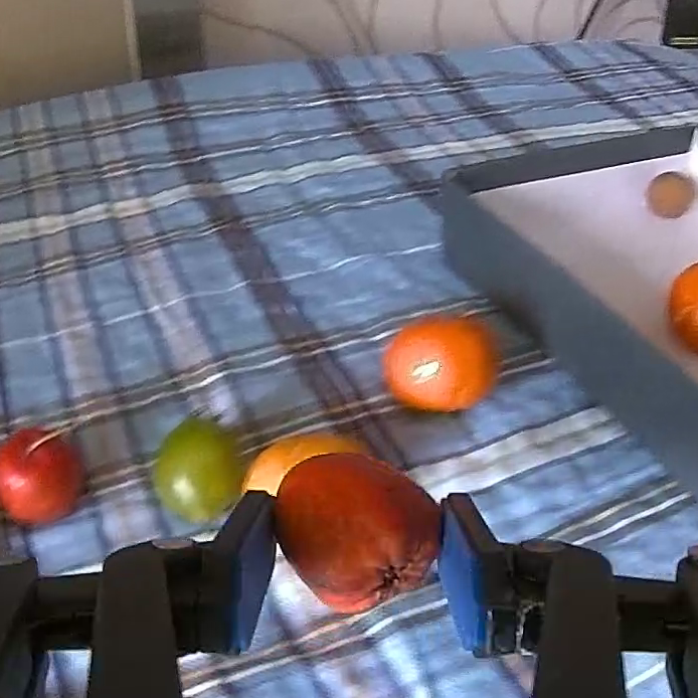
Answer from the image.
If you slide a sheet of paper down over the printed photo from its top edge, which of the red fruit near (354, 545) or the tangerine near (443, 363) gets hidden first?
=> the tangerine
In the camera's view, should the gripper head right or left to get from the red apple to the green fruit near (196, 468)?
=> right
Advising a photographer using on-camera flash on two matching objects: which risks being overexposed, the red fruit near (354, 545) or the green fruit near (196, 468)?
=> the red fruit
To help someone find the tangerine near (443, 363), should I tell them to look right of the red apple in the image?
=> yes
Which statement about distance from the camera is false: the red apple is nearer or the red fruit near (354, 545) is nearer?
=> the red apple is nearer
